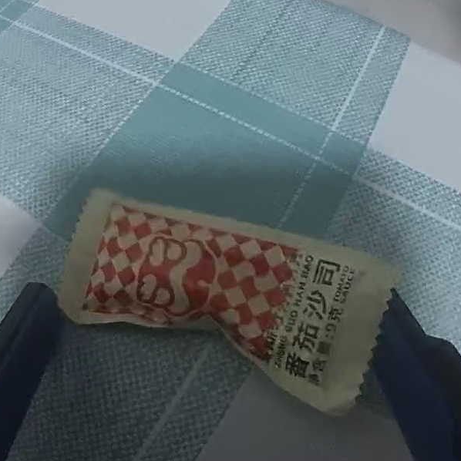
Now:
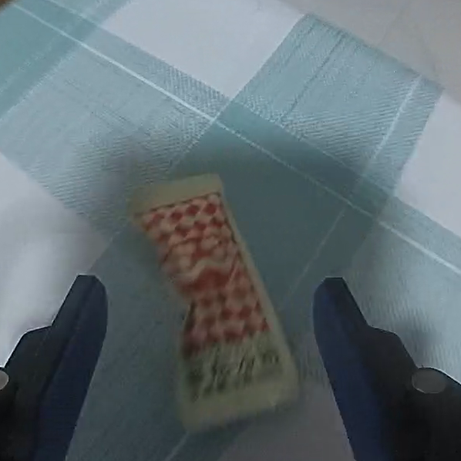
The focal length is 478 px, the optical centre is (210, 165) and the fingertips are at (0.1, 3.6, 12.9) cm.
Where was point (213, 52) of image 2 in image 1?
[154, 17]
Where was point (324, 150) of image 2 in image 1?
[285, 105]
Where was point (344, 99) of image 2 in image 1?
[302, 52]
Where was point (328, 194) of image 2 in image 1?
[293, 151]
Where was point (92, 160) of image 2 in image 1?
[23, 136]
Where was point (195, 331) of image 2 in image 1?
[148, 312]
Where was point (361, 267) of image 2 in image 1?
[342, 227]
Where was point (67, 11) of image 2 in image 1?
out of view
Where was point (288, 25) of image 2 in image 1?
out of view
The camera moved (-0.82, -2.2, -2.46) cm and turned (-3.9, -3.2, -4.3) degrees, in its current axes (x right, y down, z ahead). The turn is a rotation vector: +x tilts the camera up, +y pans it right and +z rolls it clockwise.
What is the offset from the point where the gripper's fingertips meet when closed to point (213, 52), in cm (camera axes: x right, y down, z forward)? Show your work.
In image 1: (154, 17)
Lens distortion: small
With the camera's turn undone = (154, 17) rotated by (3.9, 3.2, 4.3) degrees = (193, -22)
Shift in y = -22 - 52 = -74 px
Pixels from centre = -22 - 165 = -187 px
Depth = (focal length · move down - pixels from centre · move ahead) / shift = (478 · (-2.2) - (-187) · (-2.46)) / (-74) = (-1051.6 - 460.02) / (-74) = -1511.62 / (-74) = 20.4 cm
Right of the camera = (x - centre x) · depth / focal length = (213 - 210) · 20.4 / 478 = 0.1 cm
Down from the camera = (y - centre y) · depth / focal length = (52 - 165) · 20.4 / 478 = -4.8 cm
Offset = (right, down, depth) - fingertips = (0.1, -4.8, 20.4) - (0.1, 3.6, 12.9) = (0.0, -8.4, 7.5) cm
Would the fingertips close on that exact spot? no
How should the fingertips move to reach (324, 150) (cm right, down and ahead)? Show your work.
In image 1: (285, 105)
Lens distortion: small
With the camera's turn undone = (285, 105) rotated by (3.9, 3.2, 4.3) degrees = (319, 78)
Shift in y = 78 - 150 = -72 px
Pixels from centre = 78 - 165 = -87 px
Depth = (focal length · move down - pixels from centre · move ahead) / shift = (478 · (-2.2) - (-87) · (-2.46)) / (-72) = (-1051.6 - 214.02) / (-72) = -1265.62 / (-72) = 17.6 cm
Right of the camera = (x - centre x) · depth / focal length = (324 - 210) · 17.6 / 478 = 4.2 cm
Down from the camera = (y - centre y) · depth / focal length = (150 - 165) · 17.6 / 478 = -0.6 cm
Offset = (right, down, depth) - fingertips = (4.2, -0.6, 17.6) - (0.1, 3.6, 12.9) = (4.1, -4.2, 4.7) cm
Would the fingertips close on that exact spot? no
